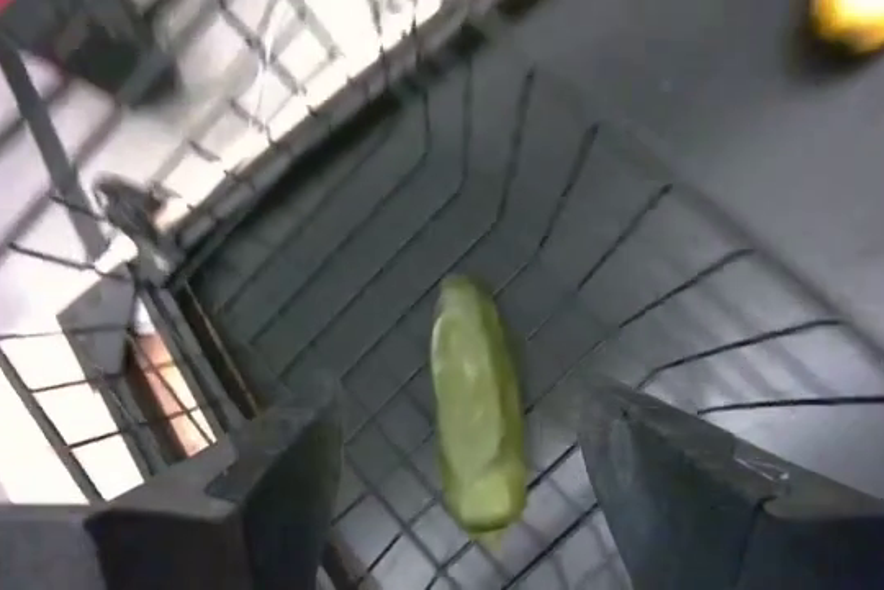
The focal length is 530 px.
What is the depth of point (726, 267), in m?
0.258
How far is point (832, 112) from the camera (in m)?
0.252
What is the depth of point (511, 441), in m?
0.253
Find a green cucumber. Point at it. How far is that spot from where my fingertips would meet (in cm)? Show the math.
Where the fingertips would meet: at (463, 392), depth ≈ 11.0 cm
Green cucumber: at (477, 402), depth ≈ 25.0 cm
Forward = object depth - fingertip depth = 25.0 - 11.0 = 14.0 cm
Right of the fingertips ≈ 2.0 cm
Down from the fingertips ≈ 2.9 cm
Total distance = √(forward² + right² + down²) = √(14.0² + 2.0² + 2.9²) = 14.4 cm
